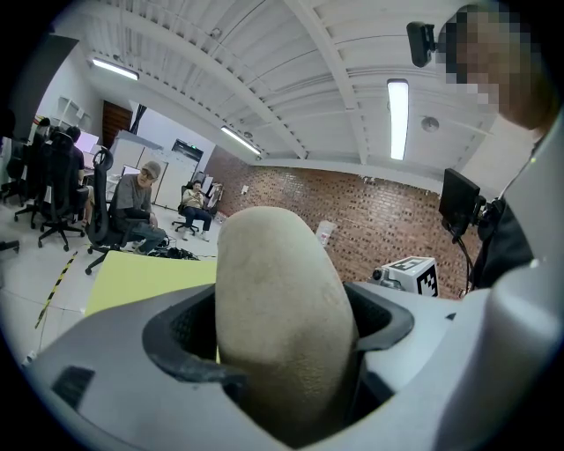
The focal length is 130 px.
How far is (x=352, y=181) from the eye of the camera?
2.384 m

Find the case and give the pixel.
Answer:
[279,317]

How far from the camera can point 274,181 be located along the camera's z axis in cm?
367.7

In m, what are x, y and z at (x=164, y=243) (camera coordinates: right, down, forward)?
(-1.776, 0.336, 1.606)

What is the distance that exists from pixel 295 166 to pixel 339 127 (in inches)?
60.44

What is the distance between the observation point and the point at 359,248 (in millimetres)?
2087

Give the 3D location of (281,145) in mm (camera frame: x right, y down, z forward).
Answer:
(-21, -2091, 3386)

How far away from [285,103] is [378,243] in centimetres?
283.2

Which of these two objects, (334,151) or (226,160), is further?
(226,160)

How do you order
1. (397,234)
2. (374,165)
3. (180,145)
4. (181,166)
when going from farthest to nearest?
(180,145) > (181,166) > (374,165) > (397,234)

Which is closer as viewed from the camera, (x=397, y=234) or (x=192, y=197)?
(x=397, y=234)

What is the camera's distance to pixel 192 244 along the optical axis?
2271 millimetres

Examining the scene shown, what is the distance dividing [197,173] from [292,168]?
581.1cm

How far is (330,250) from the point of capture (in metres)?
2.391

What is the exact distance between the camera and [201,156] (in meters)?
6.158

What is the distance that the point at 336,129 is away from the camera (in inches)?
78.79

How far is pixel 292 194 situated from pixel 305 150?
119.9cm

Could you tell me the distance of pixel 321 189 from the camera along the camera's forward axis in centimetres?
276.4
